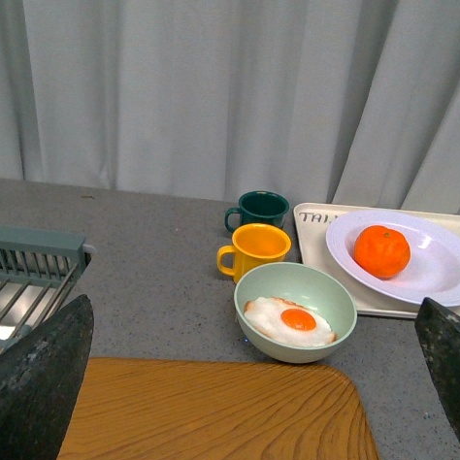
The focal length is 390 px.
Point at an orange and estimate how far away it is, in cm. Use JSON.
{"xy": [382, 251], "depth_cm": 52.3}
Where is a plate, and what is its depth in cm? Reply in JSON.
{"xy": [440, 278], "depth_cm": 56.5}
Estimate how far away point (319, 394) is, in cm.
37.8
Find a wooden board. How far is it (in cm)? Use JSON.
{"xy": [217, 416], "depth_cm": 35.3}
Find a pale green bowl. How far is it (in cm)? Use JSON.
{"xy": [296, 353], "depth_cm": 38.5}
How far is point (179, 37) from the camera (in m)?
0.576
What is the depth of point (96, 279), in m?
0.525
